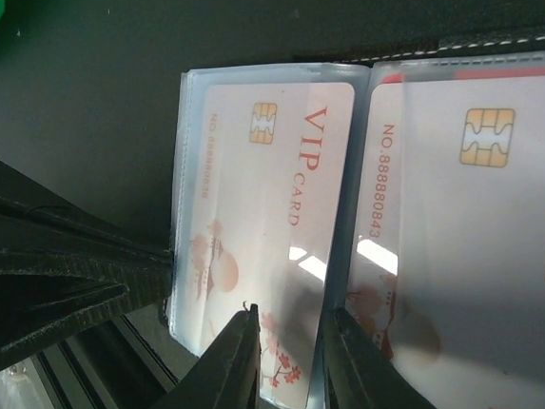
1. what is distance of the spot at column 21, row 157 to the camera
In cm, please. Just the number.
29.0
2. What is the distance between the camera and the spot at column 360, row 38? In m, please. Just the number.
0.099
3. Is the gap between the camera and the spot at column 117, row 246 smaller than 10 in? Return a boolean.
true
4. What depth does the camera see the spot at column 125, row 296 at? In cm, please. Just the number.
13.2
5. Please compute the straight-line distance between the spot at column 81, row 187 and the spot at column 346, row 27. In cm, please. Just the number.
17.7
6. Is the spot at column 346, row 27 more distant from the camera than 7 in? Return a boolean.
false
